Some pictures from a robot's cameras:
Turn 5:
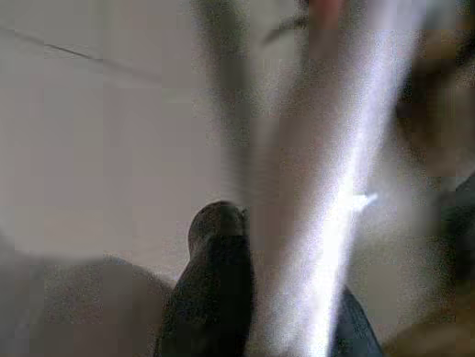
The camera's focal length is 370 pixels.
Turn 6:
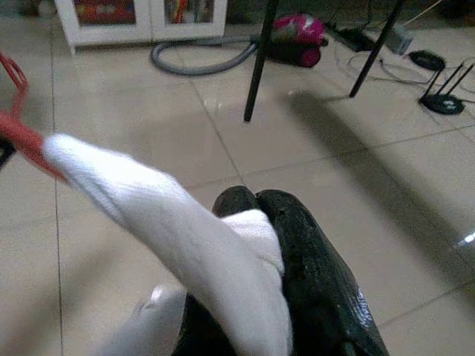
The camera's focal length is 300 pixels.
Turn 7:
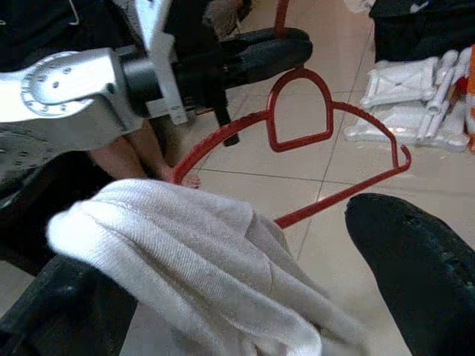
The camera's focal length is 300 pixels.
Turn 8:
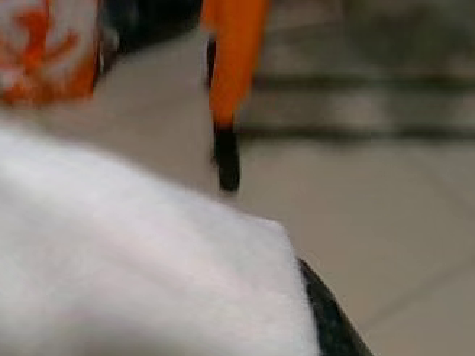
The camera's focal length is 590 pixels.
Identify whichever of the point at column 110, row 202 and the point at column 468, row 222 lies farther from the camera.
The point at column 468, row 222.
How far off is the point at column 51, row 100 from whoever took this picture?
104.1 cm.
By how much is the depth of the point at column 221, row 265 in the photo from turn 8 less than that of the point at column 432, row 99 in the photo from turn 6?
123.7 cm.
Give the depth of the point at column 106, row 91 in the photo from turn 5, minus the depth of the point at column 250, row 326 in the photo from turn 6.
72.3 cm.
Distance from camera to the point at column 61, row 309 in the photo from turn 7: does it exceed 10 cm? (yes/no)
No.
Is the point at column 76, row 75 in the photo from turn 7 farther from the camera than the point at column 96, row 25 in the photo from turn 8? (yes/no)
No.
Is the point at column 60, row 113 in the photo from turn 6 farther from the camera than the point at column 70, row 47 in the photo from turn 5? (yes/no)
Yes.
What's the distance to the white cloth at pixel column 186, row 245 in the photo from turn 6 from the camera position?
6.7 cm.
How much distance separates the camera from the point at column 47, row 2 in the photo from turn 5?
75.6 cm.
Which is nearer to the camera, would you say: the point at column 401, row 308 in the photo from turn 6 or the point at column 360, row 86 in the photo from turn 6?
The point at column 401, row 308 in the photo from turn 6.
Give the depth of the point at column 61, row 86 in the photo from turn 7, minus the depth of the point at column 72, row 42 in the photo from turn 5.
-56.2 cm.
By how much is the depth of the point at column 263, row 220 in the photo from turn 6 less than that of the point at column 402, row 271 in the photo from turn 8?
83.9 cm.
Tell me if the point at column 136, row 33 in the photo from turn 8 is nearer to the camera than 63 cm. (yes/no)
No.
